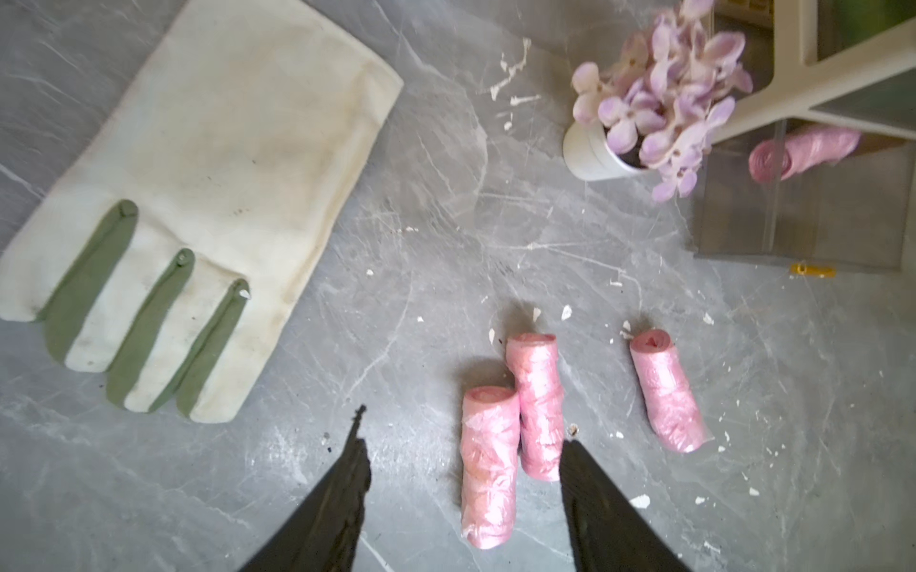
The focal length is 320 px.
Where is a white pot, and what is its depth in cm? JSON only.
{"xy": [593, 161], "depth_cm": 24.8}
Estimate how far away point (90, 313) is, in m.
0.181
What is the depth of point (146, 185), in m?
0.188
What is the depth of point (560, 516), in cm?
28.0
